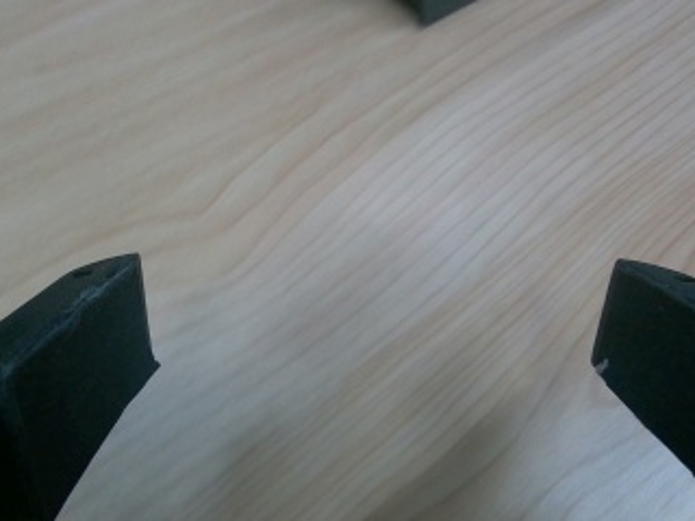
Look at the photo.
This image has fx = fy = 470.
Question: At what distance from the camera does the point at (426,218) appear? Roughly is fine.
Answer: Depth: 0.15 m.

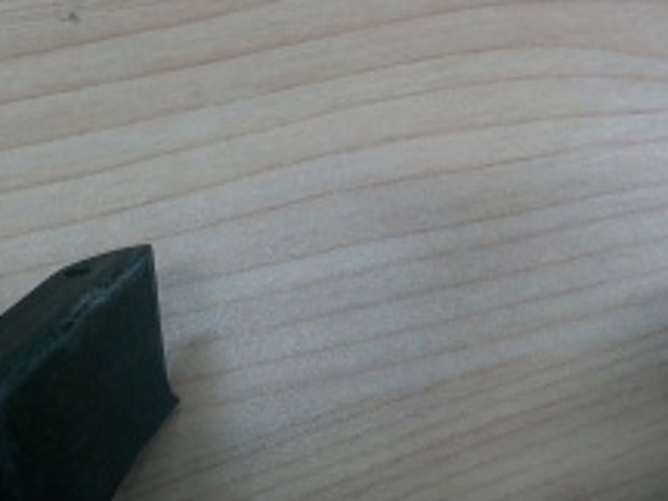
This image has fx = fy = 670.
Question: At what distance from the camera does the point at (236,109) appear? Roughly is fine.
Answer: Depth: 0.12 m.

